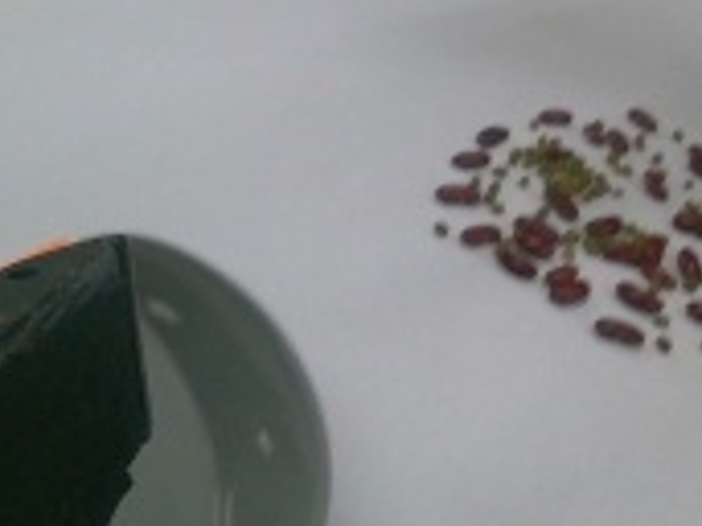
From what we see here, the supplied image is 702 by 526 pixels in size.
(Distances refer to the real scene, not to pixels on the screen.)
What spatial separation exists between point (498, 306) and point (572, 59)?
199mm

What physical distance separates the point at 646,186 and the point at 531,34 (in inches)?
5.48

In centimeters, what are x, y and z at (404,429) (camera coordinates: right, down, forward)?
(1.5, 4.5, 24.1)

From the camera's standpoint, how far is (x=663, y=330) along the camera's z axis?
0.281 metres

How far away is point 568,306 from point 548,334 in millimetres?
17

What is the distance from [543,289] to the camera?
29.1cm

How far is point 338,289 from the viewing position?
0.928 ft

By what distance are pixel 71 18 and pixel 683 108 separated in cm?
27.8

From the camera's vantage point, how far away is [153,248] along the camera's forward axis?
25.9 centimetres

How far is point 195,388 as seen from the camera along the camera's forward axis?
0.238 m

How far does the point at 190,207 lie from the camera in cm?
30.7

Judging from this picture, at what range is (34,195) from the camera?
30.5 cm

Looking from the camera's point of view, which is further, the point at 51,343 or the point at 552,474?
the point at 552,474

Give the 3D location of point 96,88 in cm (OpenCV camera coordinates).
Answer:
(-9.6, -6.8, 36.2)

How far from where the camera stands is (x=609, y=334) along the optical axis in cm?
27.5

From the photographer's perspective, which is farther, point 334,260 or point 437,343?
point 334,260

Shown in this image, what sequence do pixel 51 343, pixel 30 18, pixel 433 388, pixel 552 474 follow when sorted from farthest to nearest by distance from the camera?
pixel 30 18
pixel 433 388
pixel 552 474
pixel 51 343

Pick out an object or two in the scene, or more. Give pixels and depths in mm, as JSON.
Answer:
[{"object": "dustpan", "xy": [236, 437], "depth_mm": 222}]
